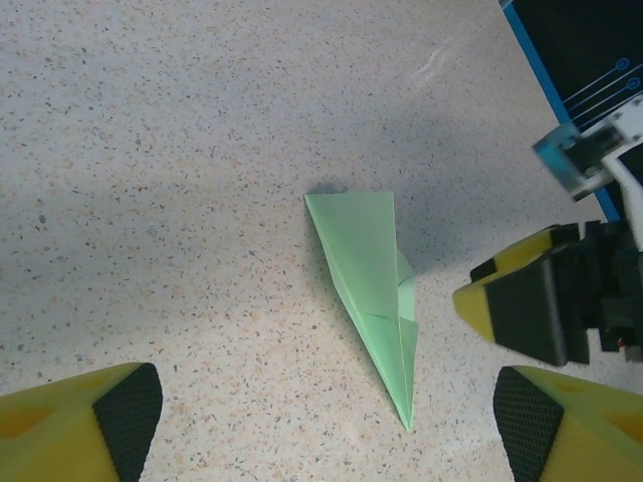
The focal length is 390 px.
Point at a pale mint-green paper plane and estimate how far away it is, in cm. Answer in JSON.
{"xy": [374, 278], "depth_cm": 31.6}
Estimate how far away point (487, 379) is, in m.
0.368
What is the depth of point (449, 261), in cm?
40.0
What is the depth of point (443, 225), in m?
0.415
